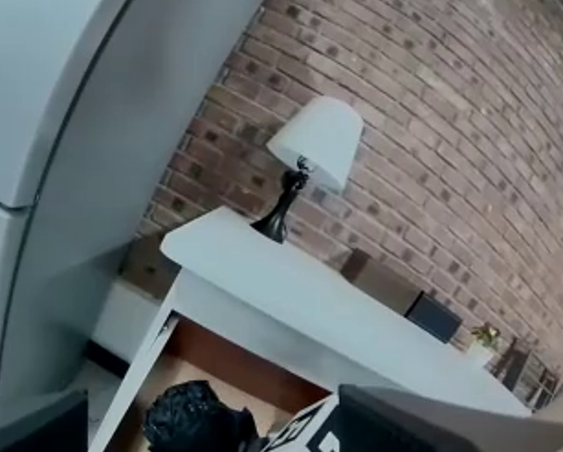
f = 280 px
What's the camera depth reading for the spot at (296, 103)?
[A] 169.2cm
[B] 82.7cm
B
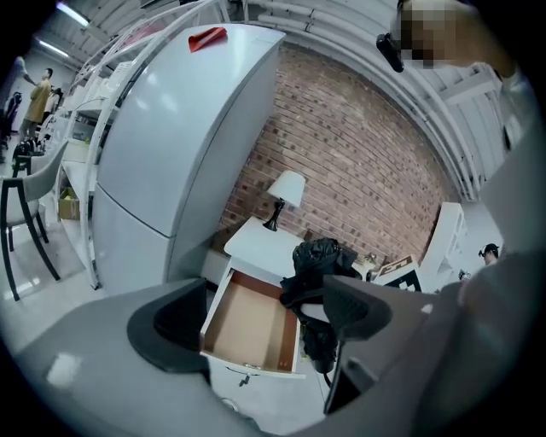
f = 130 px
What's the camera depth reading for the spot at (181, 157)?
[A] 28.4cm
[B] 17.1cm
A
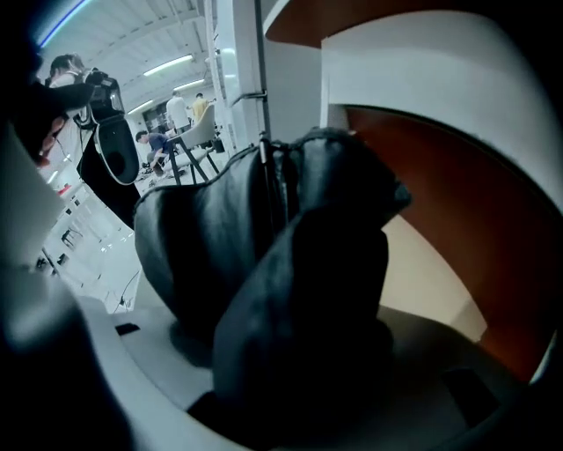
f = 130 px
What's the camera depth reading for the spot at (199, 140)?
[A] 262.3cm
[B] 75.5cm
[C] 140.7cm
B
